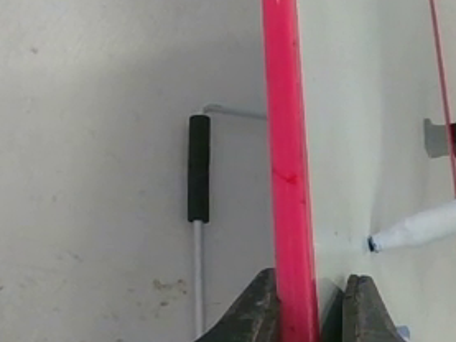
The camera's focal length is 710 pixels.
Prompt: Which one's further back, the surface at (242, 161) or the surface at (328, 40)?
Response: the surface at (242, 161)

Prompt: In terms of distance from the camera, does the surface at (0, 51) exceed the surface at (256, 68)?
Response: no

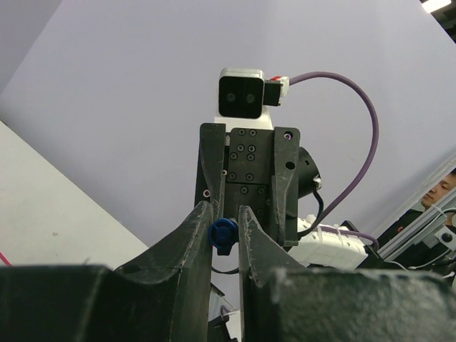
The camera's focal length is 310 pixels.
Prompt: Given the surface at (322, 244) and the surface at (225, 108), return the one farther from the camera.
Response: the surface at (322, 244)

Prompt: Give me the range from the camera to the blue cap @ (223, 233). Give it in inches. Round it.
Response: 5 in

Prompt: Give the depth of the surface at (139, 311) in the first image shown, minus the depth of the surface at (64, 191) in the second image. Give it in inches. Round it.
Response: -18 in

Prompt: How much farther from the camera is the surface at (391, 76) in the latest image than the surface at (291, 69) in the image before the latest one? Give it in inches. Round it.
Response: 24 in

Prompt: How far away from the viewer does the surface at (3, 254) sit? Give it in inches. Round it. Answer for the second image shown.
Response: 21 in

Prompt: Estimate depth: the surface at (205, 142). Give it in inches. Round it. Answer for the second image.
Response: 10 in

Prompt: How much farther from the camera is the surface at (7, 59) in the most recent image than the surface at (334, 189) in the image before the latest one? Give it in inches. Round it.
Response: 24 in

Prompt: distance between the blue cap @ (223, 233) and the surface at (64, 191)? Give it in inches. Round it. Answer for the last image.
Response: 30 in

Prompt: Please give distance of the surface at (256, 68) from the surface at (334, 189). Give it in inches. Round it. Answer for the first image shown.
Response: 10 in

